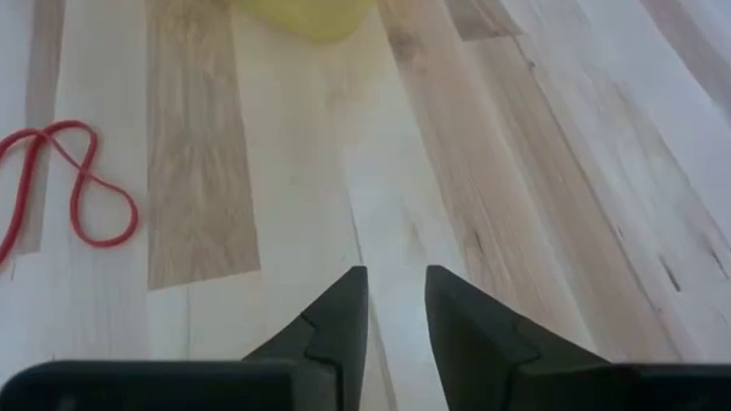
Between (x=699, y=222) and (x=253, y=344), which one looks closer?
(x=253, y=344)

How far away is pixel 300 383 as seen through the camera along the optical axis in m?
0.036

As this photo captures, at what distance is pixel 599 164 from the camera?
207mm

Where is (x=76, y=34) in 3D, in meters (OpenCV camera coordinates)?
(-0.159, -0.094, 0.216)

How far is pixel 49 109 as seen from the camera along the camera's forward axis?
0.194 metres

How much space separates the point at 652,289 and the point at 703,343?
0.092 feet

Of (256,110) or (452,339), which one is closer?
(452,339)

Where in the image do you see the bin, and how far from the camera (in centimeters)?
[303,9], 22.8 centimeters

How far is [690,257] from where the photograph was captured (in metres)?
0.188

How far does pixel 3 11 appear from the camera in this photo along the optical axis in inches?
8.59

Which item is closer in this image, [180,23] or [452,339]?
[452,339]

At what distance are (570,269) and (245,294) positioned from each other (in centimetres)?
14.4

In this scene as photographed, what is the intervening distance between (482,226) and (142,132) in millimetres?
170

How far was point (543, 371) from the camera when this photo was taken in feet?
0.177

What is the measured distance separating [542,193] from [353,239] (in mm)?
96

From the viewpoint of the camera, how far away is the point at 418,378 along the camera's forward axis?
15.5cm

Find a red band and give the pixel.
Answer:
(23, 190)

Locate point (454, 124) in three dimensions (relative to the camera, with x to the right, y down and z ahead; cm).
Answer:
(4.6, -4.3, 21.0)

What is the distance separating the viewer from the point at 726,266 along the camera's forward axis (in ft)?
0.616
